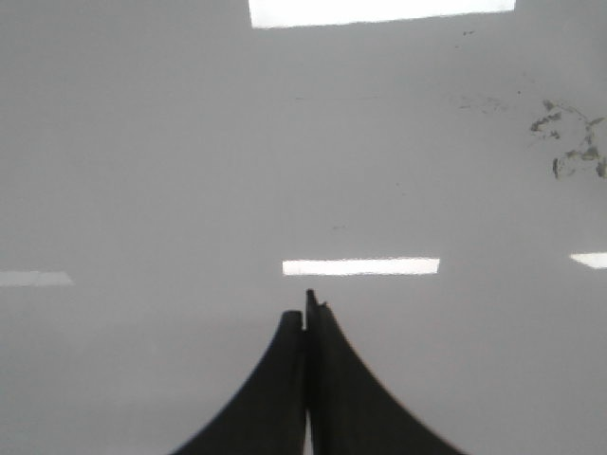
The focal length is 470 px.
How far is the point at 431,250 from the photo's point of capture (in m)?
0.324

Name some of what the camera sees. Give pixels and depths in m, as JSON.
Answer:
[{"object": "grey board", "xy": [143, 170], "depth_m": 0.346}]

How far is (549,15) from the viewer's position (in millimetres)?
344

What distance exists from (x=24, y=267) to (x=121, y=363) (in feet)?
0.331

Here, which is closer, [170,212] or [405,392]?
[405,392]

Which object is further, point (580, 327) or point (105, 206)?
point (105, 206)

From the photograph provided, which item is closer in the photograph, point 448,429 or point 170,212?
point 448,429

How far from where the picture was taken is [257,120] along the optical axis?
0.346m

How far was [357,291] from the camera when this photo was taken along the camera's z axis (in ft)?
1.063

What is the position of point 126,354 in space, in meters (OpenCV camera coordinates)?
(-0.121, 0.096, 0.328)

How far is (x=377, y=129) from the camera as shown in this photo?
0.339m

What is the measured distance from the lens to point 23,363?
331 millimetres

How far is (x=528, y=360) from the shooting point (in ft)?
1.016

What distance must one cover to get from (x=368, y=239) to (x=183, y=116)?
0.164m

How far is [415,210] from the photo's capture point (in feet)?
1.079

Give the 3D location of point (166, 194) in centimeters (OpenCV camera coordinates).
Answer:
(-9.8, -1.6, 34.2)

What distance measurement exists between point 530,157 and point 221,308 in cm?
24.1

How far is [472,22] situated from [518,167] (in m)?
0.113
